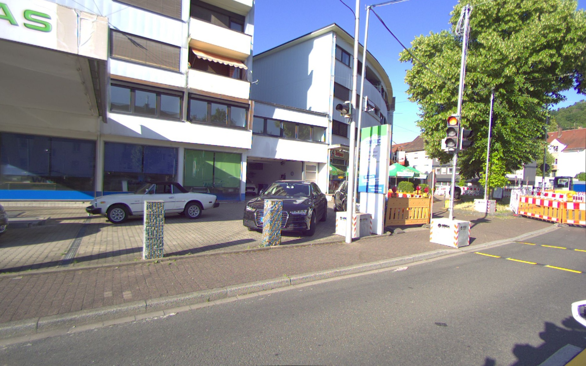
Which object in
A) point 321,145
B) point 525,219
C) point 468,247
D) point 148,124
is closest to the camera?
point 468,247

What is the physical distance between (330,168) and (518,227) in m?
12.8

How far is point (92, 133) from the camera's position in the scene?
46.4 ft

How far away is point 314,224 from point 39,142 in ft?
41.8

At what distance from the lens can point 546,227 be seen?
37.7 ft

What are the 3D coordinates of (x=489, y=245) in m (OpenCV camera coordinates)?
(5.09, 1.52, 7.88)

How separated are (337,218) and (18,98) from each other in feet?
40.9

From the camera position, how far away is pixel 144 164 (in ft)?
50.8

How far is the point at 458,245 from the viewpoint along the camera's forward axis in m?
7.69

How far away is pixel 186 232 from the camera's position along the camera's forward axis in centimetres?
763

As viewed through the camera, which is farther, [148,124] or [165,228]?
[148,124]

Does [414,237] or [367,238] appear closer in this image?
[367,238]

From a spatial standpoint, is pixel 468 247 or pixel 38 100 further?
pixel 38 100

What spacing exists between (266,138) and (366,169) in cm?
1108

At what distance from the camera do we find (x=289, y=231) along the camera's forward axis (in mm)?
8238

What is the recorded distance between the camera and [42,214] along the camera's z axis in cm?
1022

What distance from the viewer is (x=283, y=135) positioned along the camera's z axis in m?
19.8

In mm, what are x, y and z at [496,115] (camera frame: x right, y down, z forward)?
(10644, -3536, 15892)

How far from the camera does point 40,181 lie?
1324 centimetres

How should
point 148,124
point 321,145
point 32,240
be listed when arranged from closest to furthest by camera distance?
point 32,240 → point 148,124 → point 321,145

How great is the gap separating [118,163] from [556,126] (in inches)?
3867

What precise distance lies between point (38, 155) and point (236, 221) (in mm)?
10330

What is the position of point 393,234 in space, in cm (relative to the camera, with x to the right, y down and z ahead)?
(274, 132, 835)
